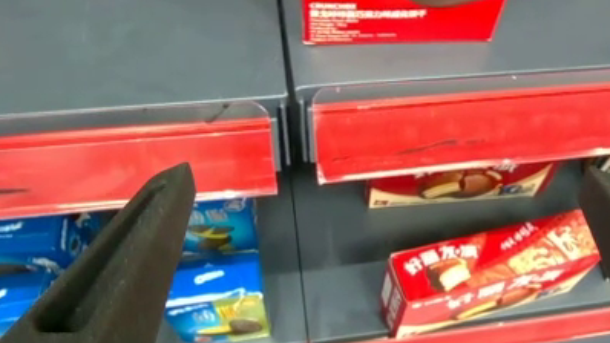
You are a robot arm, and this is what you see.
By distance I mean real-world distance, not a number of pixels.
Next, the distance between the spot at pixel 446,323 and the spot at pixel 19,58.
Somewhere around 47 cm.
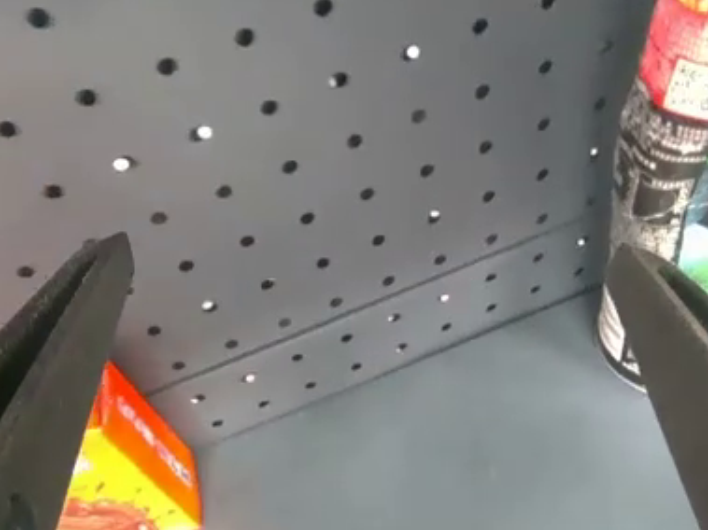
Next, the distance between the spot at pixel 325,83 and the spot at pixel 484,55.
Somewhere around 6 cm.
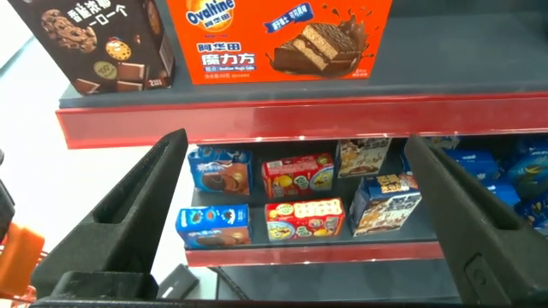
Next, the distance between the spot at pixel 528,272 and the spot at pixel 86,50.
Somewhere around 27 cm.
